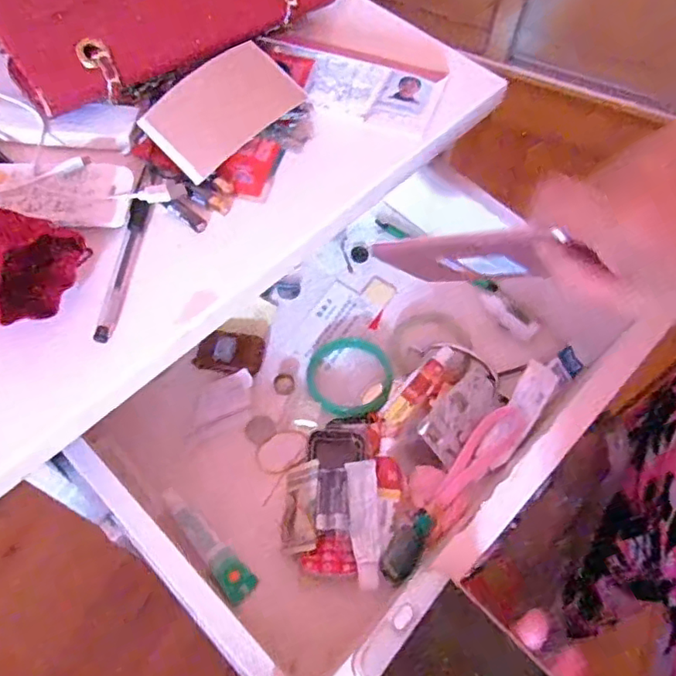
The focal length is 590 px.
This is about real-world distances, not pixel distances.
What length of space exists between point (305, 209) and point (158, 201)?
101 mm

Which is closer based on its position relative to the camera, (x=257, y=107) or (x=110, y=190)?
(x=110, y=190)

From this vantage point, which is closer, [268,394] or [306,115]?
[306,115]

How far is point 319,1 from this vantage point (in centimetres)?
49.0

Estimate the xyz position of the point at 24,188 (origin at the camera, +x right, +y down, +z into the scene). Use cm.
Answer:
(-20.5, -9.8, 38.3)

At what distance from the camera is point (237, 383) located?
0.503m

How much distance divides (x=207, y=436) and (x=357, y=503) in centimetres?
13.5

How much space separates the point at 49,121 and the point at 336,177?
0.209m

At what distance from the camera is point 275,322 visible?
55.0cm

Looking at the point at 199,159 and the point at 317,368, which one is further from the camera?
the point at 317,368

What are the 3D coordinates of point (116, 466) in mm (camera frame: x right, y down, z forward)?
(-173, 100, 459)

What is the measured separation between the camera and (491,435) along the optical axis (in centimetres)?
48.5

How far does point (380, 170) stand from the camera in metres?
0.441

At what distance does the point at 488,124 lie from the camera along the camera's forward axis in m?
1.184

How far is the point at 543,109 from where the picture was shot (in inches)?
42.94

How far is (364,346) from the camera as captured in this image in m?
0.534

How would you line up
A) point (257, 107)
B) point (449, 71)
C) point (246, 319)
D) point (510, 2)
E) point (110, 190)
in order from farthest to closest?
1. point (510, 2)
2. point (246, 319)
3. point (449, 71)
4. point (257, 107)
5. point (110, 190)

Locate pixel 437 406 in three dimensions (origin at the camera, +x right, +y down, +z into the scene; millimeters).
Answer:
(83, 57, 491)

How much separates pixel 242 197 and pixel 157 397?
0.184 metres

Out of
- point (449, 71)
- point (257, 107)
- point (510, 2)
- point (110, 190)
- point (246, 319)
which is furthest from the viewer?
point (510, 2)

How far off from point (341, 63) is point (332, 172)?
4.08 inches

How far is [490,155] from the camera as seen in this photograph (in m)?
1.224

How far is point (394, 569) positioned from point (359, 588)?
0.030 meters
